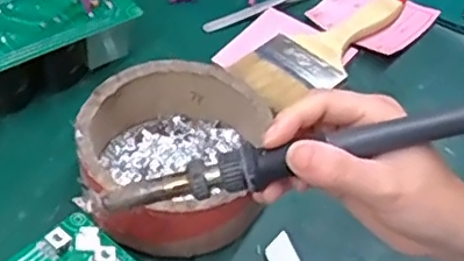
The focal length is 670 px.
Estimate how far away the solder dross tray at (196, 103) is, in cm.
43.9
